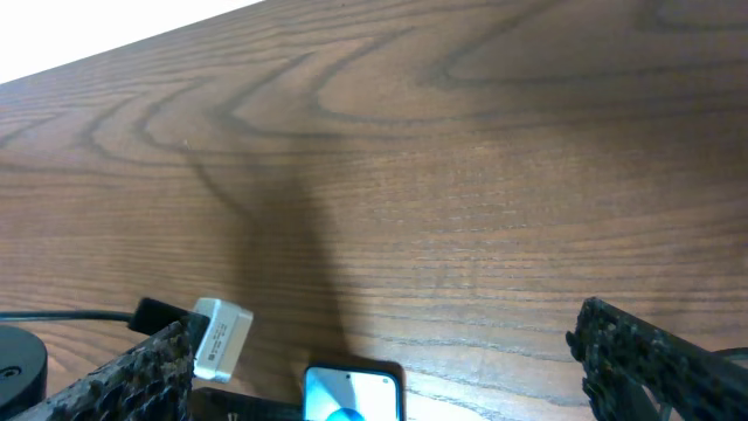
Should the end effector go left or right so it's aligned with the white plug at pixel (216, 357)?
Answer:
left
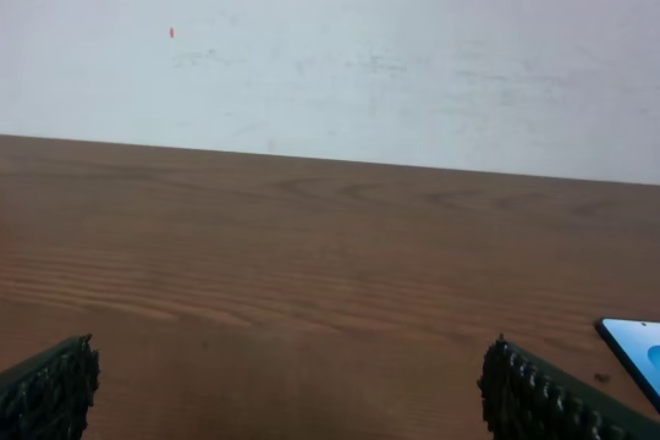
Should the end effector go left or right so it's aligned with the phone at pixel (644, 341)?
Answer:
right
